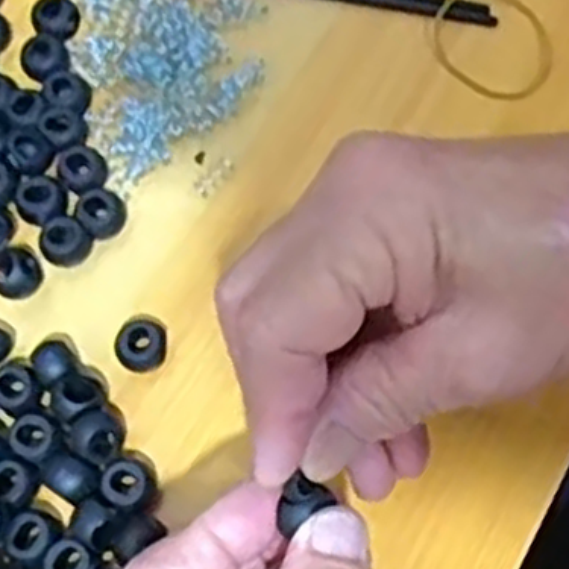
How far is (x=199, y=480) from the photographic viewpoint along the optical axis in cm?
33.6

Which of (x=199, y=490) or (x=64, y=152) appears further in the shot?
(x=64, y=152)

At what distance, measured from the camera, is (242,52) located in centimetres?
39.9

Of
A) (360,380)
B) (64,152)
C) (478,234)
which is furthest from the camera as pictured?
(64,152)

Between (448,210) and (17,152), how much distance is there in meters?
0.199

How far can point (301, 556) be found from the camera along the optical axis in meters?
0.271

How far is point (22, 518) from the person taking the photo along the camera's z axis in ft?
1.057

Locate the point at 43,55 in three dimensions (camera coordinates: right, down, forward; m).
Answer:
(-0.090, -0.086, 0.398)

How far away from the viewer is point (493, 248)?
23.5cm

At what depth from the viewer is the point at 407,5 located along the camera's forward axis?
40.2 cm

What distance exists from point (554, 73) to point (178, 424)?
0.195m

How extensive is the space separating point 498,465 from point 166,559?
11.6 cm

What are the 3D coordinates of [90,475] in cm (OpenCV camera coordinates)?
(-6.1, 6.1, 32.9)

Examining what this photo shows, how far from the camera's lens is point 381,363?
0.262m

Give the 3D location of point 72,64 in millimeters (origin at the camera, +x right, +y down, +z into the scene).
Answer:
(-80, -83, 400)

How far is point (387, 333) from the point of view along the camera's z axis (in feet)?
0.864

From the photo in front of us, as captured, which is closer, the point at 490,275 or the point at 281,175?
the point at 490,275

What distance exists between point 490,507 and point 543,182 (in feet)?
0.423

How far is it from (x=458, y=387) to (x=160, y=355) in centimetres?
13.0

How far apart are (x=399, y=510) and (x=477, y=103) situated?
15.8 centimetres

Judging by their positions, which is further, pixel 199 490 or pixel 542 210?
pixel 199 490

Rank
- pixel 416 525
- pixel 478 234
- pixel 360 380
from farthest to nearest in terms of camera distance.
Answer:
pixel 416 525
pixel 360 380
pixel 478 234

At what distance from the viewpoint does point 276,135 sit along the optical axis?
386 millimetres
